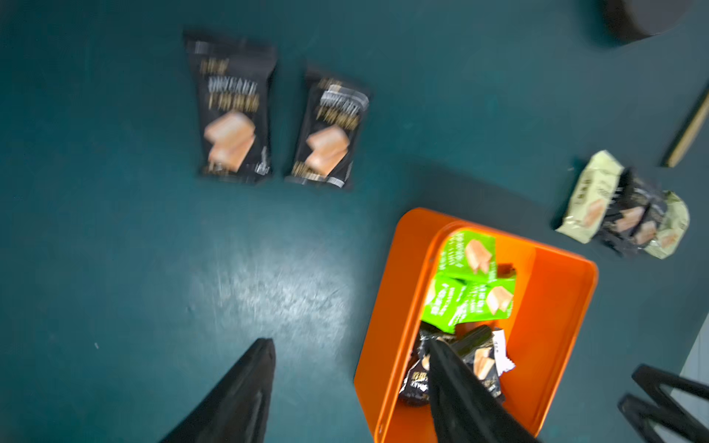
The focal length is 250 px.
To line up with the storage box @ (557,277), the gripper must shift right.
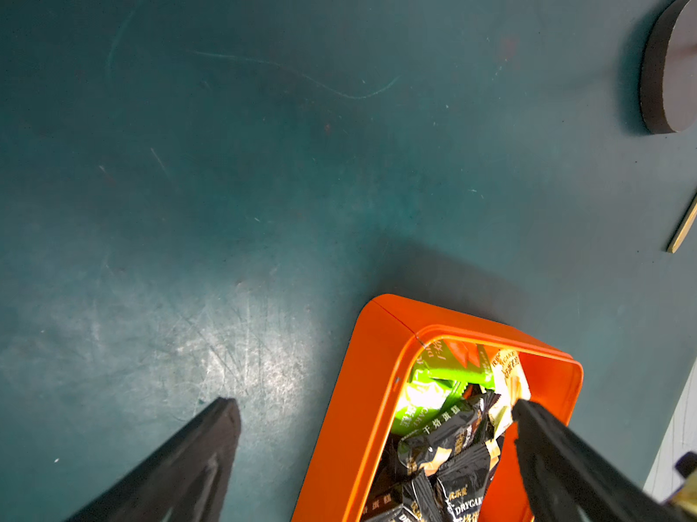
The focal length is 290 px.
To line up with the black cookie packet @ (405,503), the gripper must shift right.
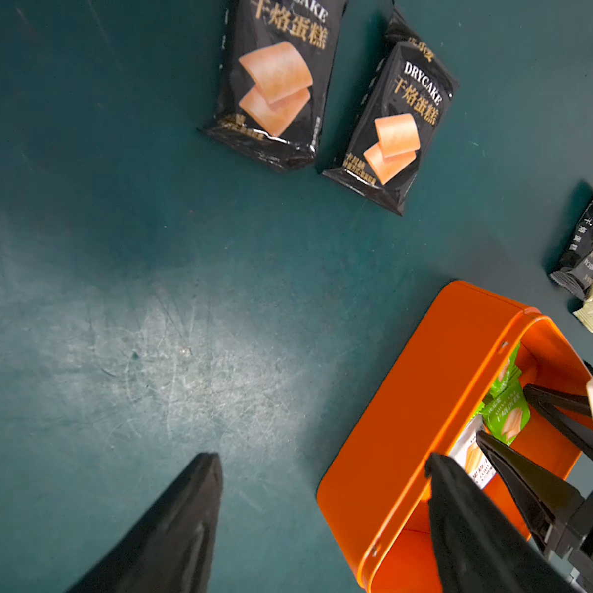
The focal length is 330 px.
To line up with the orange storage box @ (370,495), the gripper must shift right.
